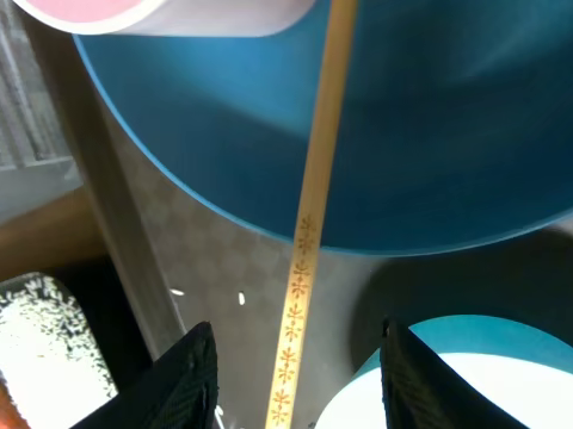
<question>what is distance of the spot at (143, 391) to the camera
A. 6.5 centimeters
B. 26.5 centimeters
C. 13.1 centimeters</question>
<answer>A.</answer>
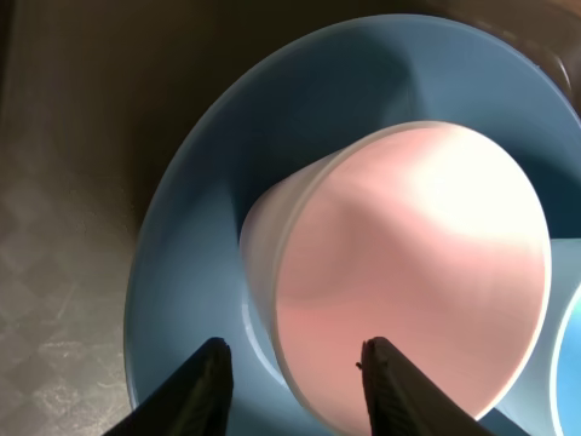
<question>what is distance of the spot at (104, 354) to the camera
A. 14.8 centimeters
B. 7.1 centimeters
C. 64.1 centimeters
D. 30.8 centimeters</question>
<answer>A.</answer>
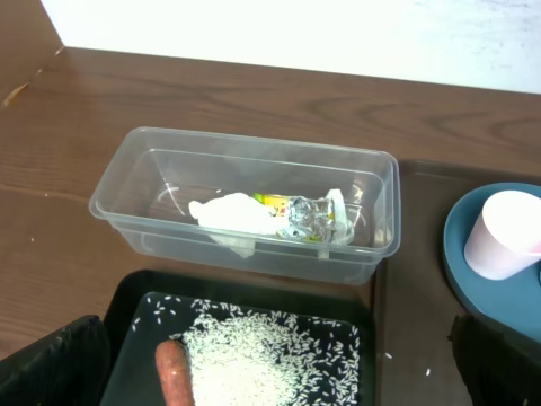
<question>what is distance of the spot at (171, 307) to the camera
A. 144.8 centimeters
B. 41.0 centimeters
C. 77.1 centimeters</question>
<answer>B.</answer>
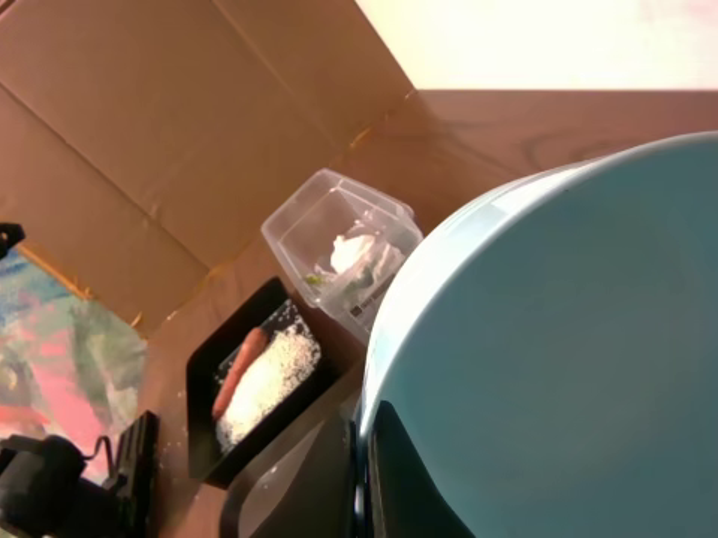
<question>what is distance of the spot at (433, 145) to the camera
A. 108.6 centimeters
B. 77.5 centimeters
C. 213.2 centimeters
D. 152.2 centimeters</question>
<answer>B.</answer>
